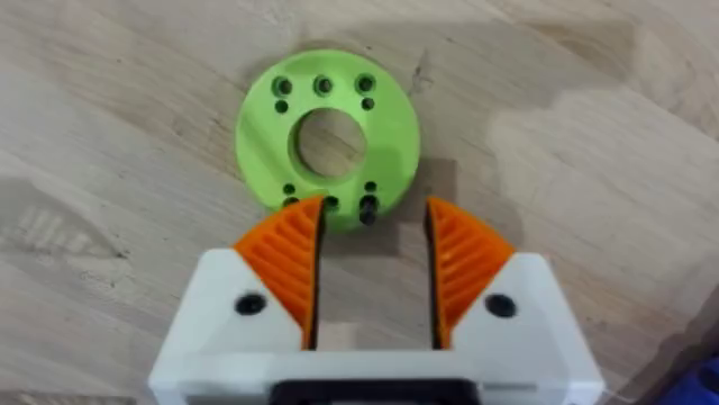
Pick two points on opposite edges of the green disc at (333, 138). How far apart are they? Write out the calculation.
Real size ≈ 8.7 cm
Edges: (242, 107), (415, 166)
Size in the image = sqrt((415 - 242)^2 + (166 - 107)^2) = 183 px
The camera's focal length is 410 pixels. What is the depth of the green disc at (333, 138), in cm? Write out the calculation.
Distance = focal length * real size / size in the image = 410 * 8.7 / 183 = 19.5 cm
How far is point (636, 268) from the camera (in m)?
0.23
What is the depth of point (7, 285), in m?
0.24
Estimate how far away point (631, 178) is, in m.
0.22
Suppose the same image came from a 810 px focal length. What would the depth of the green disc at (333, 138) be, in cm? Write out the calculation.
Distance = focal length * real size / size in the image = 810 * 8.7 / 183 = 38.5 cm
